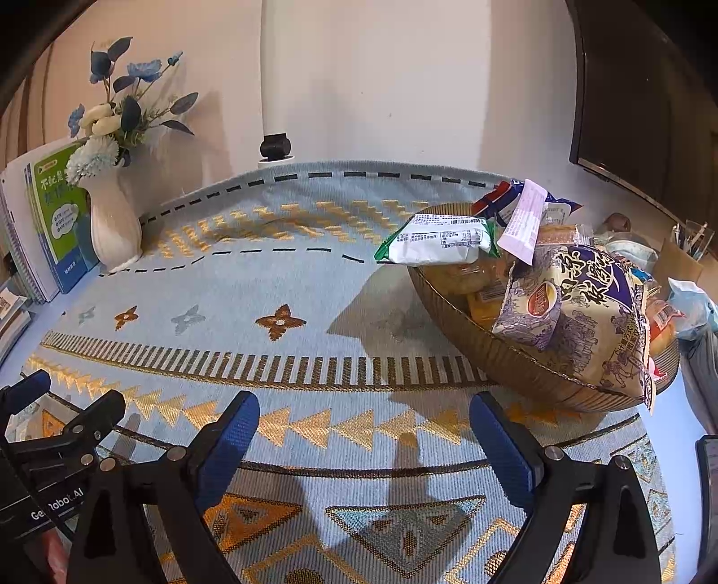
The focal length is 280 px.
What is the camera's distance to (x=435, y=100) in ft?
0.891

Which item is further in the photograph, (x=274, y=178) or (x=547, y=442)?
(x=274, y=178)

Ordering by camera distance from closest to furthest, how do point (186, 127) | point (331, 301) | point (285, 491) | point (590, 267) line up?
point (590, 267)
point (285, 491)
point (331, 301)
point (186, 127)

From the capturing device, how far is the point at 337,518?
113mm

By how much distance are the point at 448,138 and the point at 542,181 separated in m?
0.166

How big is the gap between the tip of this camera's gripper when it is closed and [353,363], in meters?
0.065

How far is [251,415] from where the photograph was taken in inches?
3.96

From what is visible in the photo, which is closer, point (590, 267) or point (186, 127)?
point (590, 267)

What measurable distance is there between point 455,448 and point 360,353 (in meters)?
0.096

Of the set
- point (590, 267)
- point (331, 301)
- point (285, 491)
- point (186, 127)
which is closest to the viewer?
point (590, 267)

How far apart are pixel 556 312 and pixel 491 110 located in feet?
1.130

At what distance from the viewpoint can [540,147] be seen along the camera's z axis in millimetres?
287

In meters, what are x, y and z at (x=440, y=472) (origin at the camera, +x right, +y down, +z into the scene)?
(0.044, 0.086, 0.132)

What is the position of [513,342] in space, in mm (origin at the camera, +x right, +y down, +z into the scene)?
(67, 10, 109)

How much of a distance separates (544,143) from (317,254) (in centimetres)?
37.2

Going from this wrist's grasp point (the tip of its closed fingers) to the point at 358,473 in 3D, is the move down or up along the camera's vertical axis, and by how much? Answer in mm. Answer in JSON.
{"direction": "down", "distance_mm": 47}

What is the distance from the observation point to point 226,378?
17.9cm

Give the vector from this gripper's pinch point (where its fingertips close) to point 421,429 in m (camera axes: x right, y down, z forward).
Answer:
(0.036, 0.030, 0.025)

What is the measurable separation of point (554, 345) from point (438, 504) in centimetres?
9.9

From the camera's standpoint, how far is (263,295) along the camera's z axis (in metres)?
0.248

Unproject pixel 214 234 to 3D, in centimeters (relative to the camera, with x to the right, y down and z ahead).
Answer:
(-19.3, -11.1, 31.7)

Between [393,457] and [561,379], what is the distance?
0.097 meters

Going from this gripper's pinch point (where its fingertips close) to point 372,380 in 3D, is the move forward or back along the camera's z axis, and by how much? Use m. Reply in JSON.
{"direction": "forward", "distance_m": 0.054}

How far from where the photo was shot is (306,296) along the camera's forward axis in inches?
9.88

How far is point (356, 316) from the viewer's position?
23.3 cm

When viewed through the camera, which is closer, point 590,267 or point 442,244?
point 590,267

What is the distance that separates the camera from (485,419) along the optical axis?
0.305 ft
